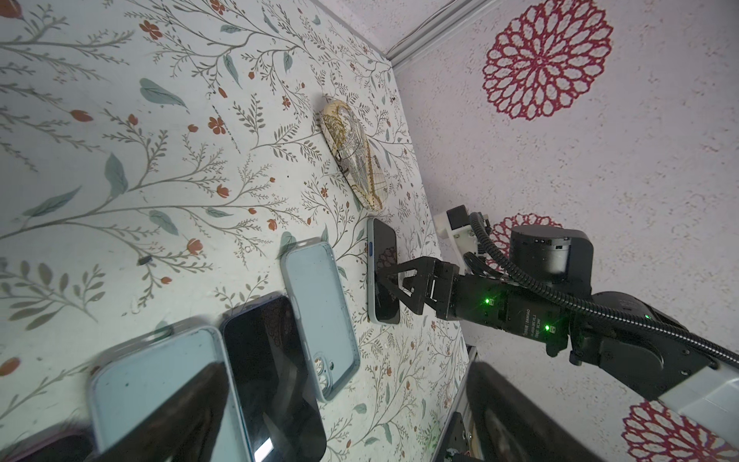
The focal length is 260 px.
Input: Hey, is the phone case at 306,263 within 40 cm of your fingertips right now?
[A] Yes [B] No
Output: A
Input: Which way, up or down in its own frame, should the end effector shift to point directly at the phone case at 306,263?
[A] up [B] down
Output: B
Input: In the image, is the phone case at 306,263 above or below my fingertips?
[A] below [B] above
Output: B
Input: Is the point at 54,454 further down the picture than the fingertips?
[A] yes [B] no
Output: A
